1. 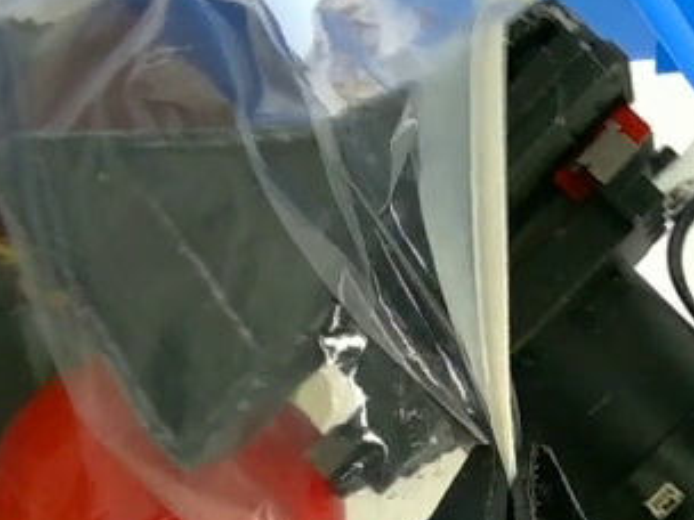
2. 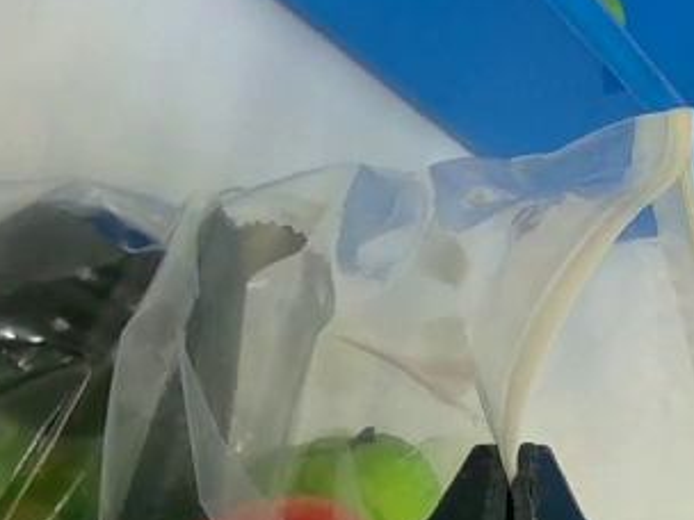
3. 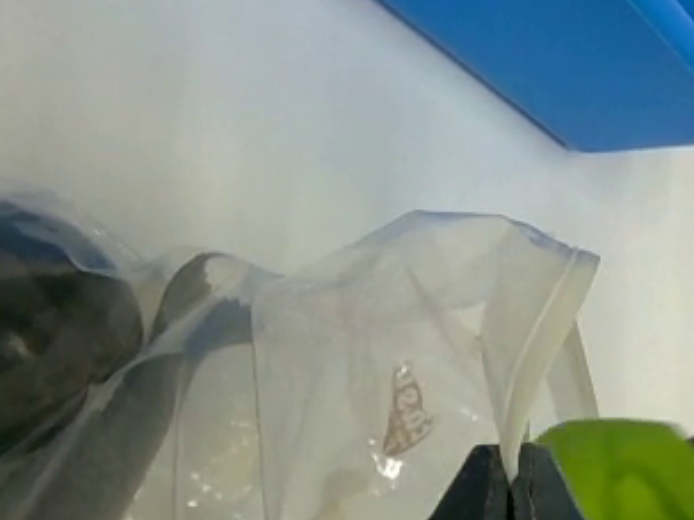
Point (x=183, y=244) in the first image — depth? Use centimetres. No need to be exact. Approx. 17 centimetres.
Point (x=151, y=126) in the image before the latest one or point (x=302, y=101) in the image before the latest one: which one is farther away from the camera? Point (x=302, y=101) in the image before the latest one.
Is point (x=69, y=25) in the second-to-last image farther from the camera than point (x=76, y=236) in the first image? Yes.
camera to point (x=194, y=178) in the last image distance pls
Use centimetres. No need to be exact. Approx. 33 centimetres.
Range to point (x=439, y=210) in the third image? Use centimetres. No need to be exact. Approx. 42 centimetres.
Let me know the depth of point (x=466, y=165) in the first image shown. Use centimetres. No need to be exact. Approx. 14 centimetres.
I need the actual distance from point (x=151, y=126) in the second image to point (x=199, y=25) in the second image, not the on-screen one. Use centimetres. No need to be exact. Approx. 5 centimetres.
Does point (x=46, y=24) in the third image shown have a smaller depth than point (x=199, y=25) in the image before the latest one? Yes.
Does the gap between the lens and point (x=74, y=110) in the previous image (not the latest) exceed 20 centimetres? Yes.
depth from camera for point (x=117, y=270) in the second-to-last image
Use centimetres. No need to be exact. Approx. 28 centimetres.
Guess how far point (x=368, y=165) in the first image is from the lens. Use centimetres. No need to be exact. Approx. 15 centimetres.
